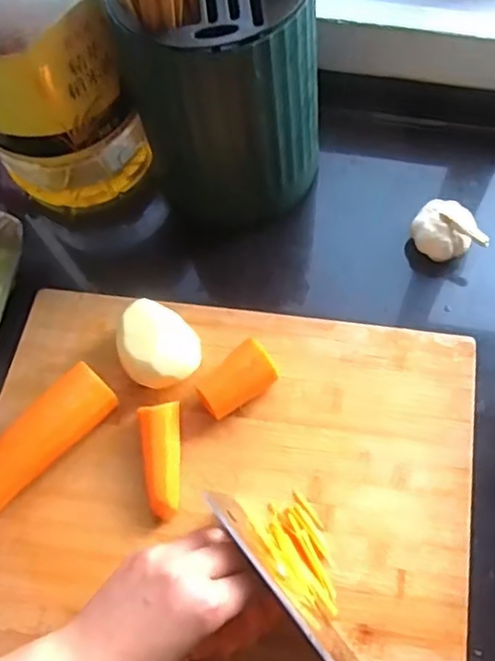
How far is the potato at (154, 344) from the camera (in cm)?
49.0
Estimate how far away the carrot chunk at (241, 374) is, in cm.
47.7
